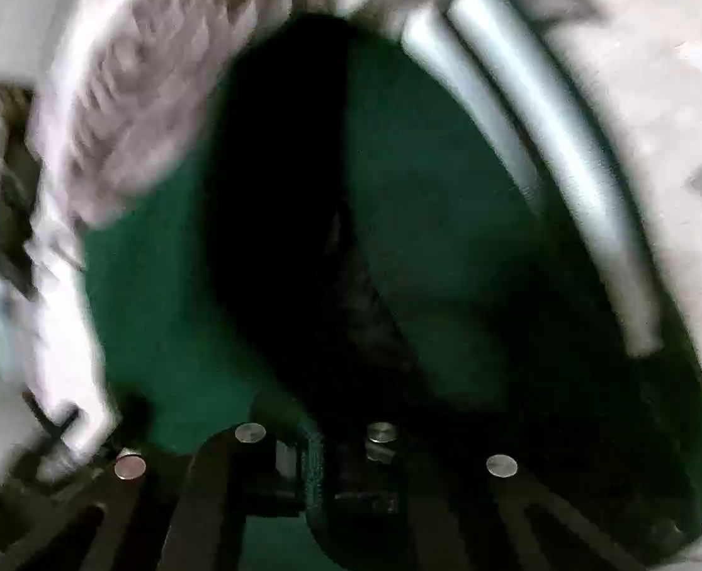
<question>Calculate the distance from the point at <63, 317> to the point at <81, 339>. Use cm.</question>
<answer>~7 cm</answer>
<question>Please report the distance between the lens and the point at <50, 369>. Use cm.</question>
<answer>~47 cm</answer>
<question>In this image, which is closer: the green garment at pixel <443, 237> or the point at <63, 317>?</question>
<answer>the green garment at pixel <443, 237></answer>
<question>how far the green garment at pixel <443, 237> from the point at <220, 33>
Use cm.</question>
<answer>~24 cm</answer>
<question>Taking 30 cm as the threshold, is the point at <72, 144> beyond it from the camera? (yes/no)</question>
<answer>yes</answer>
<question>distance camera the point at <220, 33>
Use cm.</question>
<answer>~24 cm</answer>
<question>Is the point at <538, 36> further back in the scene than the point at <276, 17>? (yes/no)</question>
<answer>no</answer>
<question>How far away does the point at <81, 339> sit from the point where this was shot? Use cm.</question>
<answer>~38 cm</answer>
